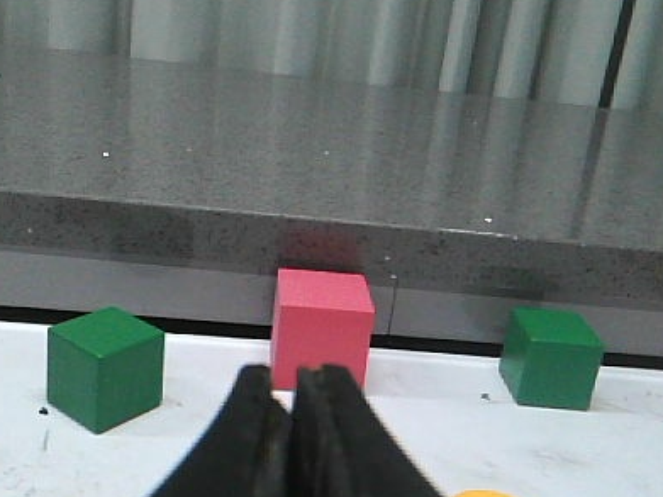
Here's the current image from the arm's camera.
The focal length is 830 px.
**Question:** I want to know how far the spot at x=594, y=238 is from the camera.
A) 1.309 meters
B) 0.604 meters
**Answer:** B

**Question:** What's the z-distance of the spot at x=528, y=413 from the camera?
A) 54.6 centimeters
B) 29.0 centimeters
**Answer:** A

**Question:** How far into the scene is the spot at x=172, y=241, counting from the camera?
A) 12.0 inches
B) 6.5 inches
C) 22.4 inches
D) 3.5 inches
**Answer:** C

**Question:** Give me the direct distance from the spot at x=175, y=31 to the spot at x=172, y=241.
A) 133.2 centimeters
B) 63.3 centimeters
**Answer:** B

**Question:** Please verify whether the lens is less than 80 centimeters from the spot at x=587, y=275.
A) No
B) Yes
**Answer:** B

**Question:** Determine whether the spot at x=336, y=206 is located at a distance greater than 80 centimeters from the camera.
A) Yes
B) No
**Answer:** B

